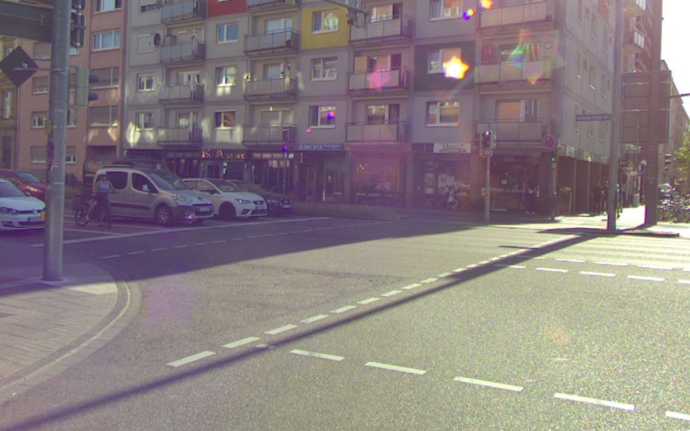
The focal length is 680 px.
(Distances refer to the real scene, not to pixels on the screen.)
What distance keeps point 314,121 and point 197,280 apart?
32.3m

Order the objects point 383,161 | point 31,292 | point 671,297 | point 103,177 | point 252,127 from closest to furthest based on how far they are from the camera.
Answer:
point 31,292
point 671,297
point 103,177
point 252,127
point 383,161

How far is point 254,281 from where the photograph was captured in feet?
32.8

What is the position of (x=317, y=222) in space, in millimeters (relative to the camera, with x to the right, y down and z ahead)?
(-887, 218, 21443)

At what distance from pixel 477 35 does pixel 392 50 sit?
5040 mm

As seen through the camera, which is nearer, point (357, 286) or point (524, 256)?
point (357, 286)

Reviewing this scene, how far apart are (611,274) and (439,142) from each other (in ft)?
87.5

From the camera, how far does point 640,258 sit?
14183 mm

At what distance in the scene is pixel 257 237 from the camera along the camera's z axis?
645 inches

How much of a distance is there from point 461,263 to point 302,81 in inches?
1208

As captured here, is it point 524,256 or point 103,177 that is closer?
point 524,256

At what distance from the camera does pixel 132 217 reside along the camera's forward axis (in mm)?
22096

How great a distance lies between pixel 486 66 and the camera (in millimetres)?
35840

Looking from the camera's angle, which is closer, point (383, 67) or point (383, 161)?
point (383, 67)

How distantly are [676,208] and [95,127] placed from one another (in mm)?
38127

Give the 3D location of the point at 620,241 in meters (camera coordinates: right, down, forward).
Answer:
(6.46, 0.56, 17.63)

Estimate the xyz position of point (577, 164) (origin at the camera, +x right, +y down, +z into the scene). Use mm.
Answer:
(12451, -2754, 39786)

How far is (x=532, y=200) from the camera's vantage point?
120ft

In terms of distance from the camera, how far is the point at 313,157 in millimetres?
43849

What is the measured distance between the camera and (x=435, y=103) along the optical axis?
3825 centimetres

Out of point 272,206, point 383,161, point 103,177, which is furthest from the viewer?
point 383,161

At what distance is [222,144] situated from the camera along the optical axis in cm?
4452

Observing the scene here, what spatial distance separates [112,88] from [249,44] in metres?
13.1
